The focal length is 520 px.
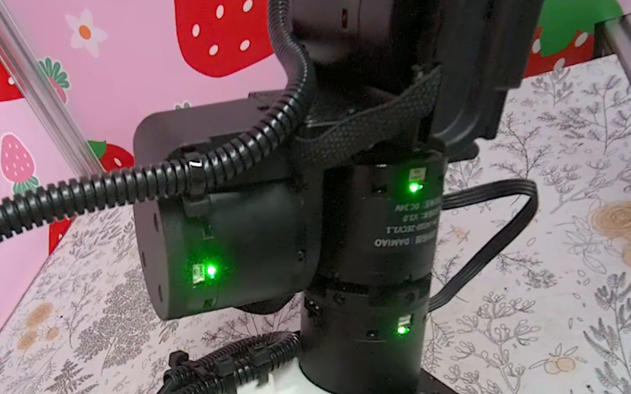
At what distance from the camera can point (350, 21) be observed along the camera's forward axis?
0.195 m

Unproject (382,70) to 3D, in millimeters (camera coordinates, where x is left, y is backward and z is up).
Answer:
(-20, -192, 38)

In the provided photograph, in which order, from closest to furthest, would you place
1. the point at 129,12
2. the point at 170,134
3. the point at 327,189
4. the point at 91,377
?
the point at 170,134, the point at 327,189, the point at 91,377, the point at 129,12

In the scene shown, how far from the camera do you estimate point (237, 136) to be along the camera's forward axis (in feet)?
0.551

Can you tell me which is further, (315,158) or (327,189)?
(327,189)

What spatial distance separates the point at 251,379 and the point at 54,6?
68.6cm

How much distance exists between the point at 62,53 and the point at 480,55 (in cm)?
73.5

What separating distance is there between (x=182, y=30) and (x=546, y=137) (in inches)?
17.89

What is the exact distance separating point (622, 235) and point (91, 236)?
0.609 meters

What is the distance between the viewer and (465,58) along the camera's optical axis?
0.590 ft

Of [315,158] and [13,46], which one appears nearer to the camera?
[315,158]

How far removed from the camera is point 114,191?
14.3 cm

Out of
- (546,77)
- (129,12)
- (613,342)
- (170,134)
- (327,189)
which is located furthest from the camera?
(129,12)

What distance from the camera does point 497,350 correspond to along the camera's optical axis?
385 millimetres

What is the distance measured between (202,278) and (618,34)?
2.005 ft

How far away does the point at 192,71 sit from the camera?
750 mm

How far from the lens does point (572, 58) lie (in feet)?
2.278

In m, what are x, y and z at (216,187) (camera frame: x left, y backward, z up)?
(0.034, -0.171, 0.002)

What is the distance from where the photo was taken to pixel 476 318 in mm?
413

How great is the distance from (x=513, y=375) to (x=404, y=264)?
20.1 cm

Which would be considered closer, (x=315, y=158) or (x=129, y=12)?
(x=315, y=158)

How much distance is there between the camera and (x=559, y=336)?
15.03 inches

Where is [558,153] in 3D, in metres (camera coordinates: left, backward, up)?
(-0.211, -0.533, 0.030)
